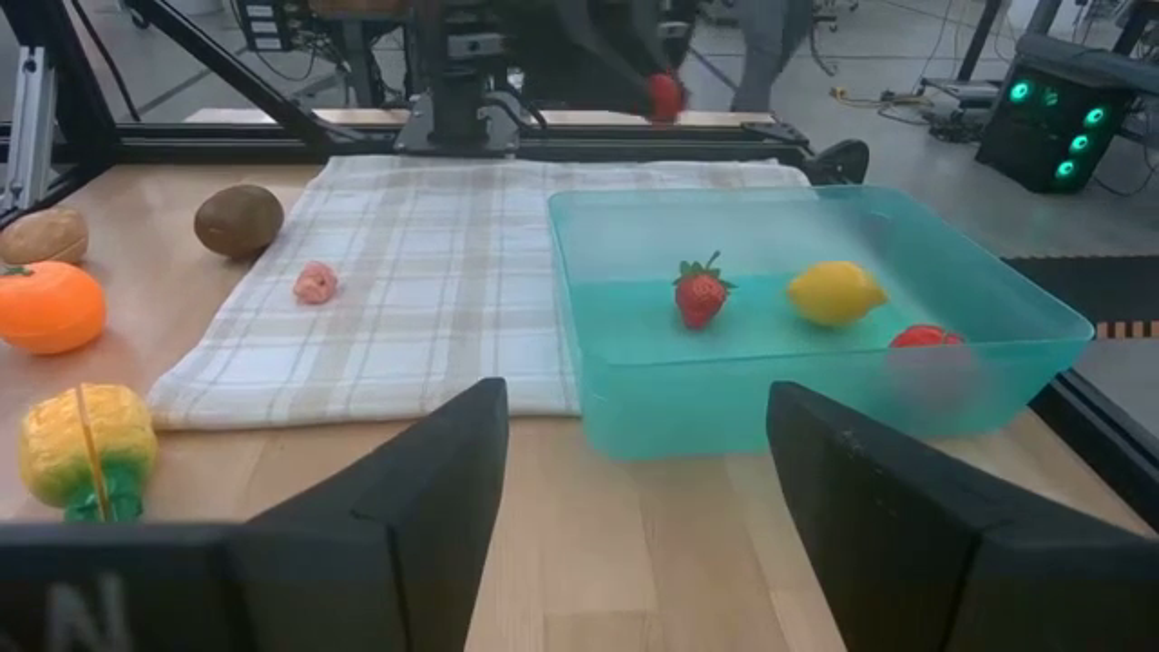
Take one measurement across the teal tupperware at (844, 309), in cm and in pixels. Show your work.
Real size ≈ 26.1 cm
Edge pixels: (566, 328), (1050, 296)
Size in the image = √((1050 - 566)² + (328 - 296)²) = 485 px
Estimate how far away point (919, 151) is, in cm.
319.4
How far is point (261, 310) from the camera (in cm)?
38.8
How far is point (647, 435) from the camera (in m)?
0.285
